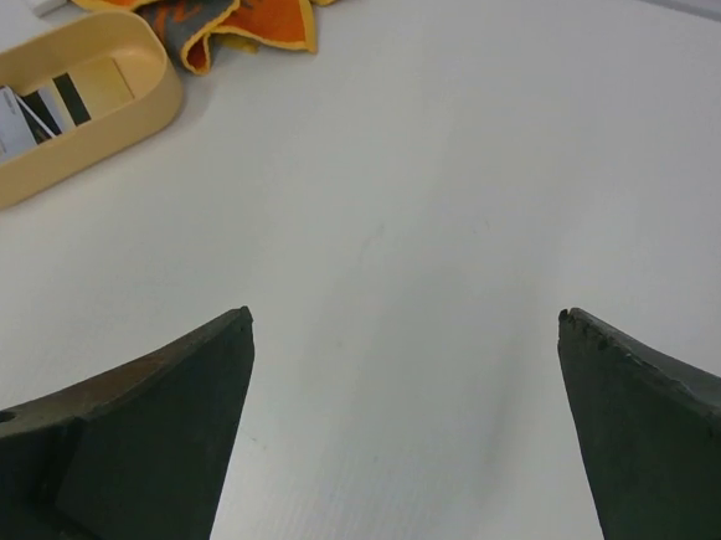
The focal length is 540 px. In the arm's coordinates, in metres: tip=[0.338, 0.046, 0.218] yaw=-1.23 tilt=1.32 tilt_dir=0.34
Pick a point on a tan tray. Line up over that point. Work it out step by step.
Tan tray: pixel (111, 32)
Going straight down, the gripper lands at: (401, 422)
Error right in the picture ≈ -0.236 m
Error up in the picture ≈ 0.296 m
Picture right, in the arm's axes = (cos(yaw), sin(yaw)) = (cos(-1.23), sin(-1.23)) = (0.334, -0.942)
Picture up, in the arm's axes = (-sin(yaw), cos(yaw)) = (0.942, 0.334)
Move = error right · picture right + error up · picture up = -0.236 · (0.334, -0.942) + 0.296 · (0.942, 0.334) = (0.200, 0.321) m
Goal = tip + move = (0.338, 0.046) + (0.200, 0.321) = (0.538, 0.367) m
Length of the move = √(0.200² + 0.321²) = 0.378 m
Lined up to begin with (within 0.02 m)? 0.378 ≥ 0.02, so no
